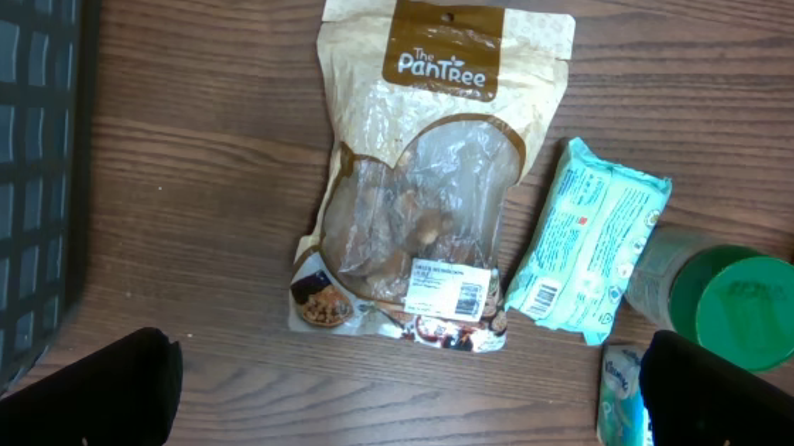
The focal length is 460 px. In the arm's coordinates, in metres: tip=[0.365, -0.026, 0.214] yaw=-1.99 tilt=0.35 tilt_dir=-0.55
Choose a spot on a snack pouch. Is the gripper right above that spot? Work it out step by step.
Snack pouch: pixel (445, 74)
Going straight down, the gripper lands at: (380, 216)
Error right in the image: about 0.038 m
Error up in the image: about 0.086 m
Image right, in the arm's axes = (cos(yaw), sin(yaw)) = (cos(-1.99), sin(-1.99)) = (-0.407, -0.913)
Image up, in the arm's axes = (-sin(yaw), cos(yaw)) = (0.913, -0.407)
Move = error right * image right + error up * image up = 0.038 * (-0.407, -0.913) + 0.086 * (0.913, -0.407) = (0.063, -0.070) m
Goal = tip + move = (0.365, -0.026) + (0.063, -0.070) = (0.428, -0.096) m
Distance to move = sqrt(0.063^2 + (-0.070)^2) = 0.094 m
Lined up (within 0.02 m)? 0.094 >= 0.02, so no
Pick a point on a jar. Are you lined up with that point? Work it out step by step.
Jar: pixel (713, 290)
Going straight down, the gripper lands at: (380, 216)
Error right in the image: about 0.176 m
Error up in the image: about -0.031 m
Image right, in the arm's axes = (cos(yaw), sin(yaw)) = (cos(-1.99), sin(-1.99)) = (-0.407, -0.913)
Image up, in the arm's axes = (-sin(yaw), cos(yaw)) = (0.913, -0.407)
Move = error right * image right + error up * image up = 0.176 * (-0.407, -0.913) + (-0.031) * (0.913, -0.407) = (-0.100, -0.148) m
Goal = tip + move = (0.365, -0.026) + (-0.100, -0.148) = (0.265, -0.174) m
Distance to move = sqrt((-0.100)^2 + (-0.148)^2) = 0.179 m
Lined up (within 0.02 m)? 0.179 >= 0.02, so no
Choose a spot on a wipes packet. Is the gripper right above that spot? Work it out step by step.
Wipes packet: pixel (623, 425)
Going straight down, the gripper lands at: (380, 216)
Error right in the image: about 0.160 m
Error up in the image: about -0.139 m
Image right, in the arm's axes = (cos(yaw), sin(yaw)) = (cos(-1.99), sin(-1.99)) = (-0.407, -0.913)
Image up, in the arm's axes = (-sin(yaw), cos(yaw)) = (0.913, -0.407)
Move = error right * image right + error up * image up = 0.160 * (-0.407, -0.913) + (-0.139) * (0.913, -0.407) = (-0.192, -0.090) m
Goal = tip + move = (0.365, -0.026) + (-0.192, -0.090) = (0.173, -0.116) m
Distance to move = sqrt((-0.192)^2 + (-0.090)^2) = 0.212 m
Lined up (within 0.02 m)? 0.212 >= 0.02, so no
